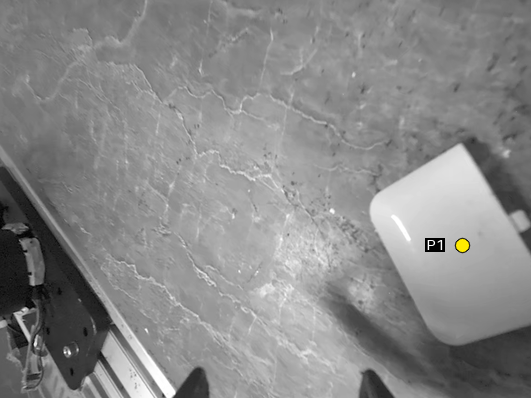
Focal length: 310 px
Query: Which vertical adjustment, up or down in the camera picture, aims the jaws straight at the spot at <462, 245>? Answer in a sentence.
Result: Go up to aim at the spot at <462, 245>.
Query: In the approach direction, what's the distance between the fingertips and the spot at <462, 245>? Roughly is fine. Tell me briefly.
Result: Looks like 16mm.
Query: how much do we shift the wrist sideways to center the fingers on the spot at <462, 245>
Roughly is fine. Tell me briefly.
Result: Estimate: 55mm right.
